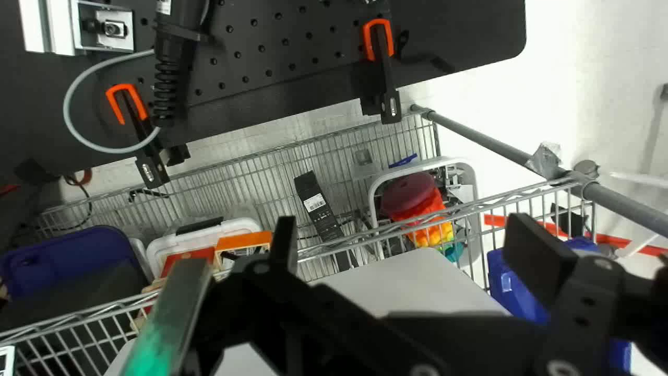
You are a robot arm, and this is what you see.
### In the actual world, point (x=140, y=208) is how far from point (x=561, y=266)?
1.35 m.

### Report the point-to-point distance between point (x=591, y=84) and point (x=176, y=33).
1.37 m.

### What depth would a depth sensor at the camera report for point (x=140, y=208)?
1.26 m.

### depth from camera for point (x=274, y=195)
1.29 m.

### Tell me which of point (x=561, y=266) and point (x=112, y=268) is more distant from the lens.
Point (x=112, y=268).

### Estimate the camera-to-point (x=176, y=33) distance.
0.40 m.

